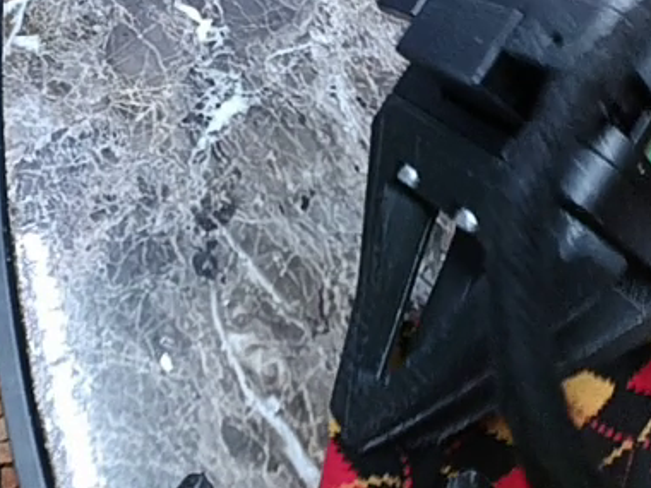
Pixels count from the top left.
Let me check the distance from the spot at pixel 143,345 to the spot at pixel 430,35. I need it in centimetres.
That's roughly 11.9 cm.
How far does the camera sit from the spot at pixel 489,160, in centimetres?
Looks like 11.0 cm.
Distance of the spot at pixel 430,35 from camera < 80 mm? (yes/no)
no
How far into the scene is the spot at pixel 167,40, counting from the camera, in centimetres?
Somewhere near 21.5 cm.
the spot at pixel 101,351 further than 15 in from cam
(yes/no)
no
